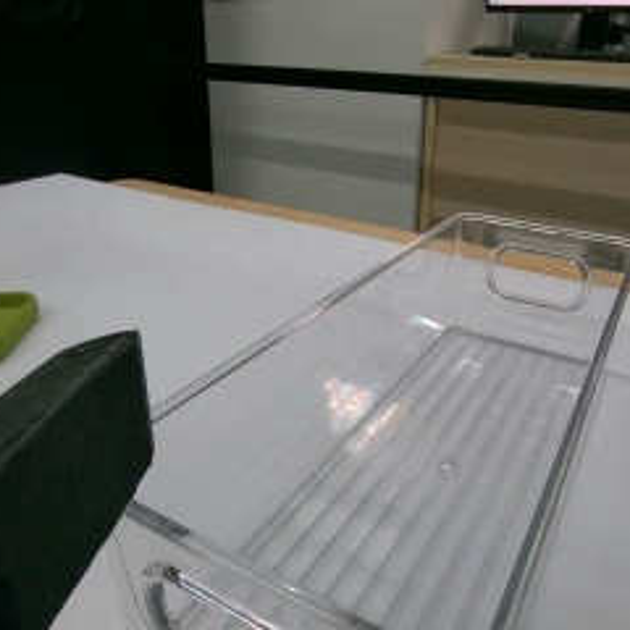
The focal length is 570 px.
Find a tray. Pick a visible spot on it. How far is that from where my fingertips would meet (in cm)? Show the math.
Where the fingertips would meet: at (411, 347), depth ≈ 11.2 cm
Tray: at (345, 502), depth ≈ 21.6 cm
Ahead = object depth − fingertip depth = 21.6 − 11.2 = 10.4 cm
Right of the fingertips ≈ -1.7 cm
Down from the fingertips ≈ 6.5 cm
Distance = √(ahead² + right² + down²) = √(10.4² + (-1.7)² + 6.5²) = 12.4 cm
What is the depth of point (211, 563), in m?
0.111
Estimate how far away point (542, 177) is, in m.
1.431
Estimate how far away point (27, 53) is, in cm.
135.6
